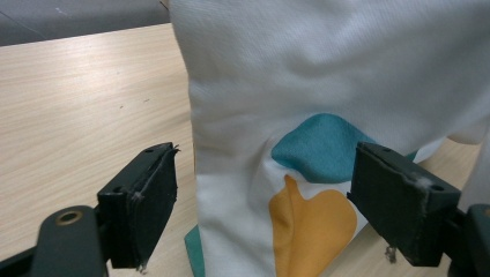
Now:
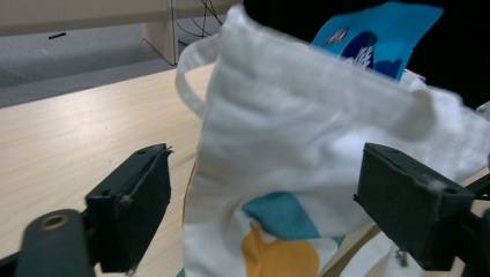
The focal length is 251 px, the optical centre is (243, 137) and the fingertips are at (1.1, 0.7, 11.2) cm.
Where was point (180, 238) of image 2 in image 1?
[194, 192]
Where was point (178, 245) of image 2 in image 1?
[193, 199]
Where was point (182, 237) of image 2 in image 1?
[195, 190]
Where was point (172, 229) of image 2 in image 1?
[188, 181]
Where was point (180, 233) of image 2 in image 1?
[194, 186]
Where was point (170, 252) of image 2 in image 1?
[186, 205]
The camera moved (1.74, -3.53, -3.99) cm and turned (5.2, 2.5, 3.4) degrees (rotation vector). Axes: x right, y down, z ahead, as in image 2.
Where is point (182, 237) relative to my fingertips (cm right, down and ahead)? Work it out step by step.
Same point in image 1: (195, 190)
Lens distortion: small
Corrected for the turn = (195, 190) rotated by (-5.2, -2.5, -3.4) degrees = (186, 218)
Parallax in y = 218 - 237 = -19 px
Pixels from centre = 218 - 137 = 81 px
Depth = (focal length * move down - pixels from centre * move ahead) / parallax = (251 * (-3.53) - 81 * (-3.99)) / (-19) = (-886.03 - (-323.19)) / (-19) = -562.84 / (-19) = 29.6 cm
Right of the camera = (x - centre x) * depth / focal length = (182 - 243) * 29.6 / 251 = -7.2 cm
Down from the camera = (y - centre y) * depth / focal length = (237 - 137) * 29.6 / 251 = 11.8 cm
Offset = (right, down, depth) - fingertips = (-7.2, 11.8, 29.6) - (1.1, 0.7, 11.2) = (-8.3, 11.1, 18.4) cm
Would closing now pinch that exact spot? no
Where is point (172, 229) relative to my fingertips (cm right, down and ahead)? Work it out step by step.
Same point in image 1: (188, 181)
Lens distortion: small
Corrected for the turn = (188, 181) rotated by (-5.2, -2.5, -3.4) degrees = (179, 209)
Parallax in y = 209 - 229 = -20 px
Pixels from centre = 209 - 137 = 72 px
Depth = (focal length * move down - pixels from centre * move ahead) / parallax = (251 * (-3.53) - 72 * (-3.99)) / (-20) = (-886.03 - (-287.28)) / (-20) = -598.75 / (-20) = 29.9 cm
Right of the camera = (x - centre x) * depth / focal length = (172 - 243) * 29.9 / 251 = -8.5 cm
Down from the camera = (y - centre y) * depth / focal length = (229 - 137) * 29.9 / 251 = 11.0 cm
Offset = (right, down, depth) - fingertips = (-8.5, 11.0, 29.9) - (1.1, 0.7, 11.2) = (-9.6, 10.3, 18.7) cm
Would closing now pinch that exact spot? no
